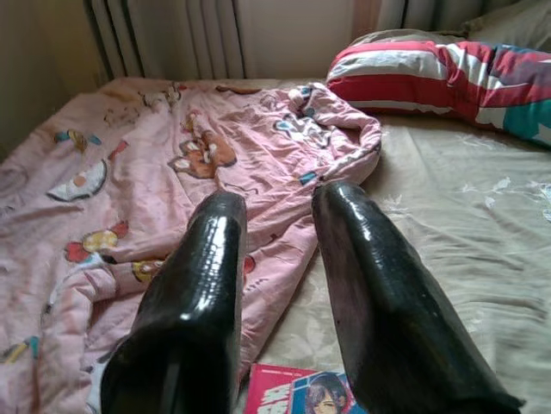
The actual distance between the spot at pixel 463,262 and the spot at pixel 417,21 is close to 104.1 cm.
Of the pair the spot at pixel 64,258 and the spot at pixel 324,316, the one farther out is the spot at pixel 64,258.
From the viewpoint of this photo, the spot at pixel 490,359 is 41.7 cm away.
